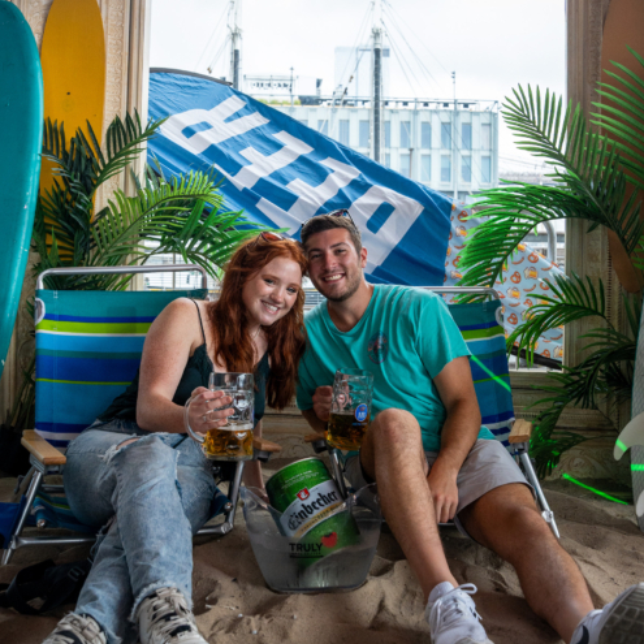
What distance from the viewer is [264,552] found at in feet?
5.72

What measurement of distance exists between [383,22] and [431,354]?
28.5 ft

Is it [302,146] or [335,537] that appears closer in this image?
[335,537]

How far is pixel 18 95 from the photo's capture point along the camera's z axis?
114 inches

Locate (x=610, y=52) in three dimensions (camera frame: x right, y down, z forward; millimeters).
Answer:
(1335, -1245, 3108)

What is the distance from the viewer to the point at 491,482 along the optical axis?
1.80 meters

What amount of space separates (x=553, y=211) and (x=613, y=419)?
101cm

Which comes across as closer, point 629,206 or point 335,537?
point 335,537

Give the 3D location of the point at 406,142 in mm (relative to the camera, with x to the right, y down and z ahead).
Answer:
(1773, -3761, 14217)

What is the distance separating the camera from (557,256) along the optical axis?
200 inches

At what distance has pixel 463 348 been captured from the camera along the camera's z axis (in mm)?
2030

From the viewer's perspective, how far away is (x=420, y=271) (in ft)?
15.1

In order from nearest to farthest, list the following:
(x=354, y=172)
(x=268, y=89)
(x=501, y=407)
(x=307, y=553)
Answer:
(x=307, y=553)
(x=501, y=407)
(x=354, y=172)
(x=268, y=89)

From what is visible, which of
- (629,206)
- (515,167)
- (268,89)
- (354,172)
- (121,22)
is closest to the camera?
(629,206)

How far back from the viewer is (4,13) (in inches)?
117

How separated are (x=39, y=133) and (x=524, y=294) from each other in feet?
10.9

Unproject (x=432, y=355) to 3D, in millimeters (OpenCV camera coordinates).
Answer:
(323, 97, 2003)

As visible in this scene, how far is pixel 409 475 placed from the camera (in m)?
1.64

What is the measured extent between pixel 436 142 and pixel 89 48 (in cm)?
1159

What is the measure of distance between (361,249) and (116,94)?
78.5 inches

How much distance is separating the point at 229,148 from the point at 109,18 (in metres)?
1.45

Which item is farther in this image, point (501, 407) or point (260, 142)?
point (260, 142)

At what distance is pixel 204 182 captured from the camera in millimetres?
3251
